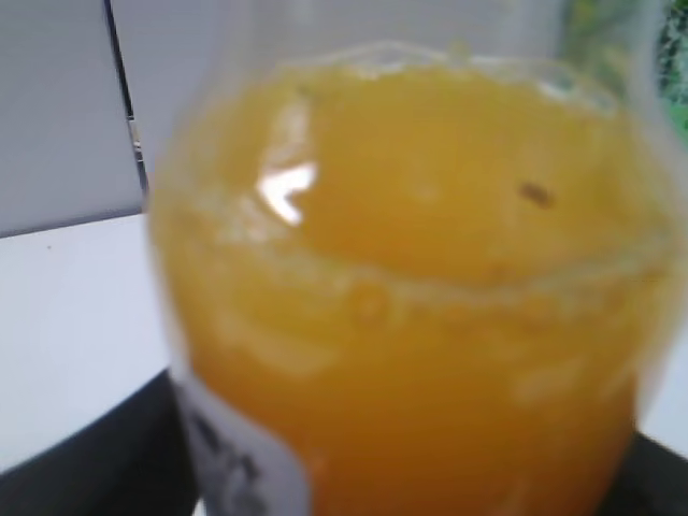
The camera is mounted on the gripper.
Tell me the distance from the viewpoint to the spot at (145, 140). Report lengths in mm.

roughly 273 mm

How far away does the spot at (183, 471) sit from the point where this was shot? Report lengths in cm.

roughly 9.8 cm

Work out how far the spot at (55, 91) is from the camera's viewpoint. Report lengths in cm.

roughly 24.7 cm

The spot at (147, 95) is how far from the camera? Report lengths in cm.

roughly 26.5 cm

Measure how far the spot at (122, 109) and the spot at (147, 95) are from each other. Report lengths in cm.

roughly 1.5 cm

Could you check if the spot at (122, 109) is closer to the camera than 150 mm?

nope

